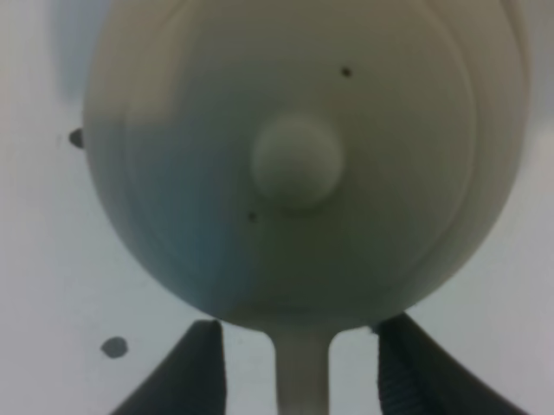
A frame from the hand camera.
Q1. How much distance separates the camera from pixel (x=58, y=214)? Use millimeters. A rough figure will do.
A1. 166

Q2. Between pixel (x=32, y=36) and pixel (x=160, y=334), which is at greater depth?
A2. pixel (x=160, y=334)

Q3. How far off is pixel (x=18, y=158) from whoever took this picture? Use millimeters. A rough figure will do.
A3. 162

Q4. Tell me the distance from the viewpoint to pixel (x=34, y=126). Use millimeters. A rough figure will do.
A4. 158

